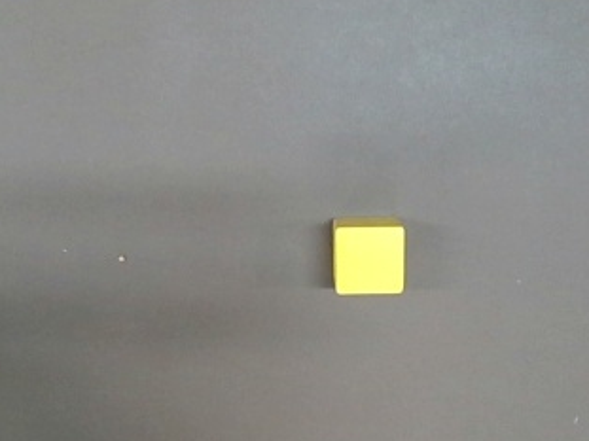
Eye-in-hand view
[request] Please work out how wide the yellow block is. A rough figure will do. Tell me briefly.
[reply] 50 millimetres or so.
